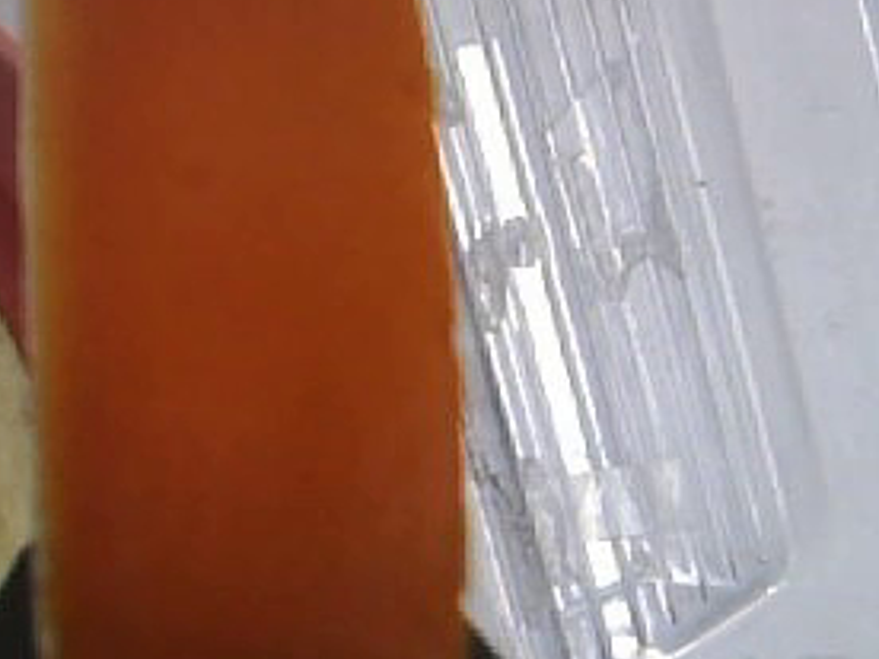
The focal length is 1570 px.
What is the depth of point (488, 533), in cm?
24.2
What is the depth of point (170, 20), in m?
0.073
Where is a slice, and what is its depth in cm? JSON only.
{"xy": [240, 256], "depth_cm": 7.1}
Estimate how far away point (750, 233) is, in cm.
35.9
